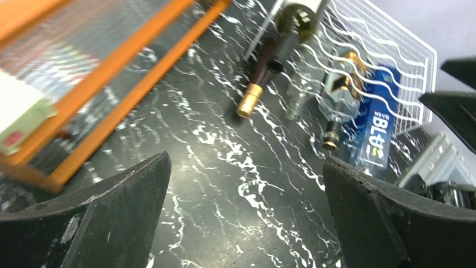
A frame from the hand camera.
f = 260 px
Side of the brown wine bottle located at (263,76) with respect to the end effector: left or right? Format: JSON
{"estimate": "right"}
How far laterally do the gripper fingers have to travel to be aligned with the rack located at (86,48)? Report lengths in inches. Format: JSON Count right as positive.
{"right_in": -7.4}
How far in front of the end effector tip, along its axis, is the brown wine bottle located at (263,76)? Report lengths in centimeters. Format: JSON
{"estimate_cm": 32.0}
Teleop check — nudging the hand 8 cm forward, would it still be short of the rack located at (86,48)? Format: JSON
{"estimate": true}
